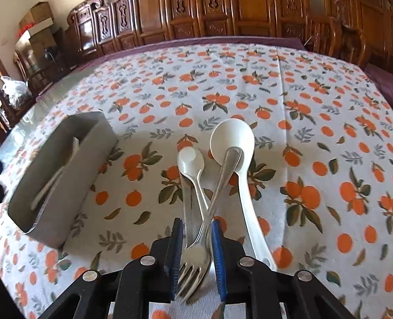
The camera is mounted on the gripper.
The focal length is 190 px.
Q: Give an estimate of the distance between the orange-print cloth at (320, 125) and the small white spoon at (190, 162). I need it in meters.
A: Estimated: 0.206 meters.
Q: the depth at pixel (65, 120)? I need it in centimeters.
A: About 28.6 centimeters from the camera.
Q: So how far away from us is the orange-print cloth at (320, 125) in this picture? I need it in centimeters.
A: I'd say 24.1 centimeters.
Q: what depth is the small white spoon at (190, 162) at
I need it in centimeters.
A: About 21.0 centimeters.
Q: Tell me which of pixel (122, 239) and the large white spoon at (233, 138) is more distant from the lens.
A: It's the large white spoon at (233, 138).
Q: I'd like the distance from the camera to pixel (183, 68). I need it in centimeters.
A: Close to 43.5 centimeters.
